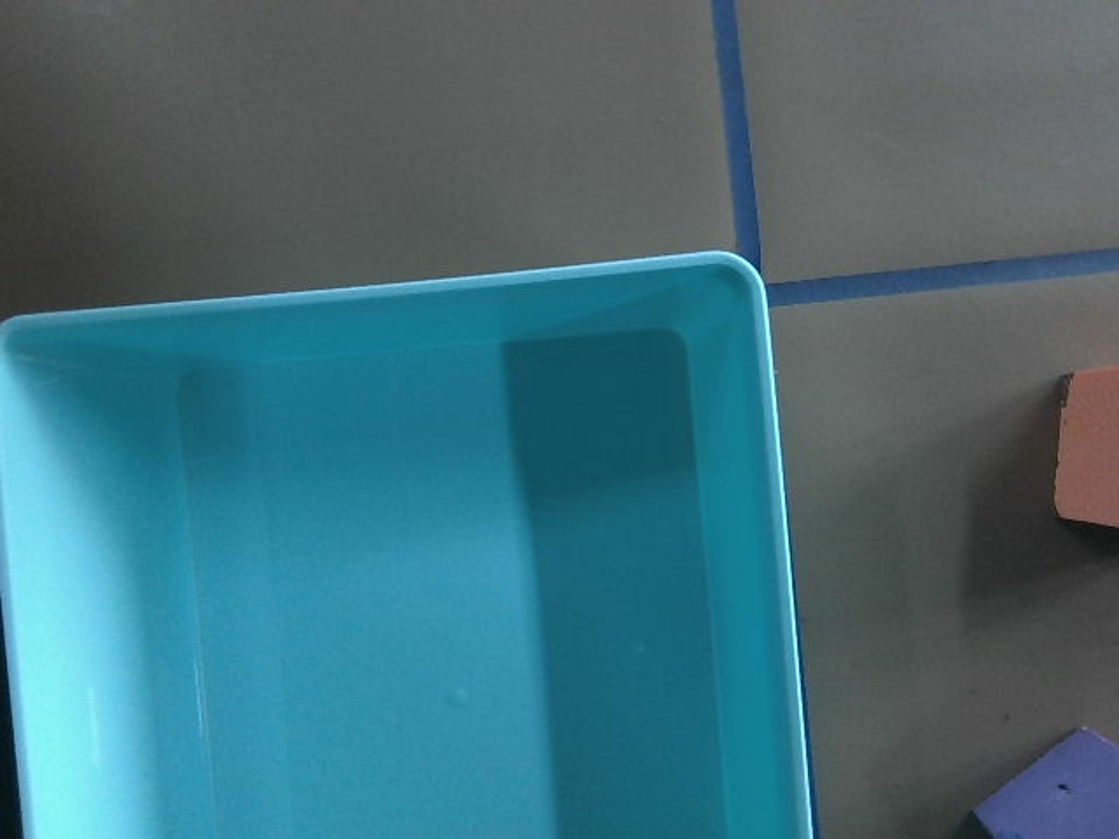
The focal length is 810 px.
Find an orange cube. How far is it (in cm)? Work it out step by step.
Position in the image: (1088, 446)
Endpoints: (1086, 369), (1086, 523)
Span in pixels = 523 - 369 = 154 px
Actual span ≈ 6.2 cm
Distance = focal length · actual span / span in pixels = 810 · 6.2 / 154 = 32.6 cm
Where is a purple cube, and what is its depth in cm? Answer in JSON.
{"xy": [1049, 810], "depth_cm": 31.9}
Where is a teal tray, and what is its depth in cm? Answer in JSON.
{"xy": [761, 526], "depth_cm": 26.2}
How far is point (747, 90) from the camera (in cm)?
34.6
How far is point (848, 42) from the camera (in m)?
0.345
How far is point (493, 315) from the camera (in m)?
0.293
